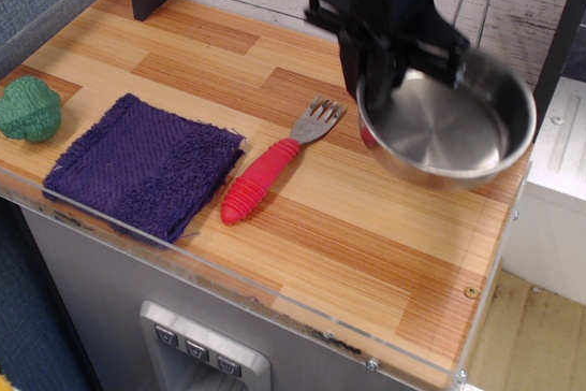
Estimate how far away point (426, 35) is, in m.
0.347
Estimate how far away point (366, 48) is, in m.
0.384
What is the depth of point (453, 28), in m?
0.349
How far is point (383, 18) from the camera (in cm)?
35.0
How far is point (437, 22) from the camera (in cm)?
35.4
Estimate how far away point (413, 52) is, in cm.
36.6
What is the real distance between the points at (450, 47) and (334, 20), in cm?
7.7
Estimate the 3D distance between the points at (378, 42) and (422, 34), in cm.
3.2
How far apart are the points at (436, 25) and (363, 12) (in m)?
0.040
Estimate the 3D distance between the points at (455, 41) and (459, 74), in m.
0.022
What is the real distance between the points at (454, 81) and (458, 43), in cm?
2.3
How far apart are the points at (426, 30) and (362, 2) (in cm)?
3.8
